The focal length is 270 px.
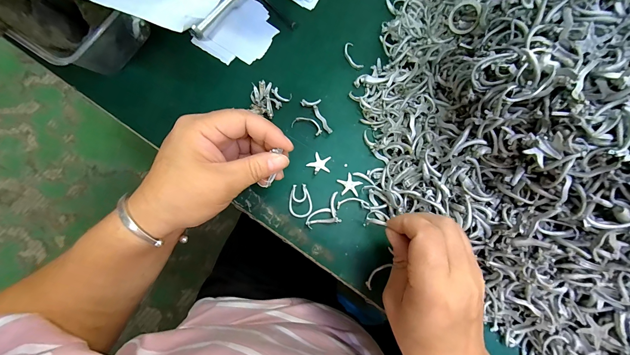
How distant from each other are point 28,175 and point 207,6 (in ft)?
4.278

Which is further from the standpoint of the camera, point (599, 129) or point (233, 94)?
point (233, 94)

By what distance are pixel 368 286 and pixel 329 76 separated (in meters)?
0.220

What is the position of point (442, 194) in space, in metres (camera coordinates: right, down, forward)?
(0.113, 0.015, 0.241)

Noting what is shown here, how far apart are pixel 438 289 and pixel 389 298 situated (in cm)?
4.6

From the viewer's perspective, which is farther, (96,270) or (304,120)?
(304,120)

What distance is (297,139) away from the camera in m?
0.282

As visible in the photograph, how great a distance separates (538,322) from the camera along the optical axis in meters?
0.235

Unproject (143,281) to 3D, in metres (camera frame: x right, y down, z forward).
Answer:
(-0.139, 0.085, 0.221)

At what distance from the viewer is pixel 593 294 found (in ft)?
0.712

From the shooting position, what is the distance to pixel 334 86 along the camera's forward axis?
293 millimetres

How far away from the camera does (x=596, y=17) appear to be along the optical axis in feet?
0.630

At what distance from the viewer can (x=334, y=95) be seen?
0.291 m

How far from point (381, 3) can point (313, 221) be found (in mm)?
257

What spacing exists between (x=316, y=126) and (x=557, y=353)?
0.292 m

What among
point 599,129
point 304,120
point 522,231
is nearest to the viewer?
point 599,129

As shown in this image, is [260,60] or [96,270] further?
[260,60]

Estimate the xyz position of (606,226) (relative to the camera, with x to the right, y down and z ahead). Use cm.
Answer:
(20.1, 3.4, 18.6)

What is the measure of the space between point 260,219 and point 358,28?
0.772 ft

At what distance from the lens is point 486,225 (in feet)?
0.759

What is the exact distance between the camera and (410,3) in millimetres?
299

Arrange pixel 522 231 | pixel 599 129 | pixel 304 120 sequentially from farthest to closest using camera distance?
pixel 304 120
pixel 522 231
pixel 599 129

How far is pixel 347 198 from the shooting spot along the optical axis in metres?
0.269
